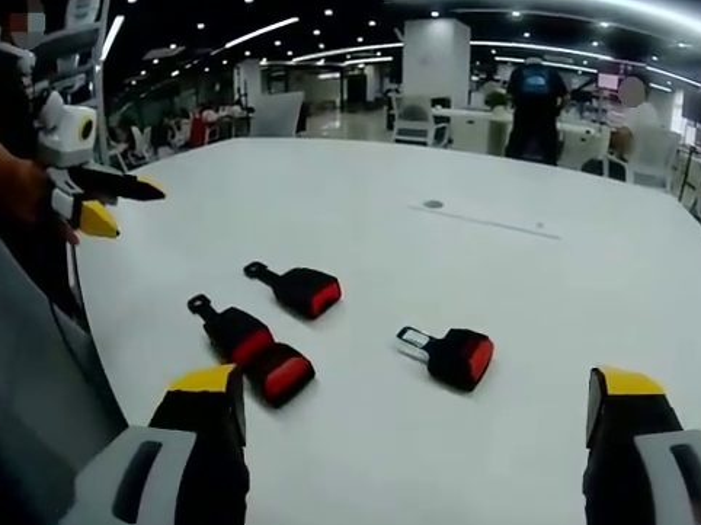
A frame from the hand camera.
What's the depth to pixel x=505, y=19 in mm? Return JSON. Answer: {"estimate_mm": 3797}
What's the depth to pixel x=173, y=204 in mm? Return JSON. Answer: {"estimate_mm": 788}
What's the depth to pixel x=253, y=166 in mm? Return JSON. Answer: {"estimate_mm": 1076}
What's the depth to pixel x=346, y=207 in mm? Return JSON. Answer: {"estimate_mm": 627}
What's the depth to pixel x=439, y=111 in mm? Return JSON. Answer: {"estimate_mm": 2819}
What's the depth to pixel x=565, y=368 in mm? Return JSON. Answer: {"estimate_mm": 232}
How far is pixel x=645, y=402 from where the picture was taken in mm? Return JSON. Answer: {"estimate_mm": 52}
If you measured straight from pixel x=253, y=166 to pixel x=439, y=111 with a ruler, what would you get in mm? Return JSON. Answer: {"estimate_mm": 2473}
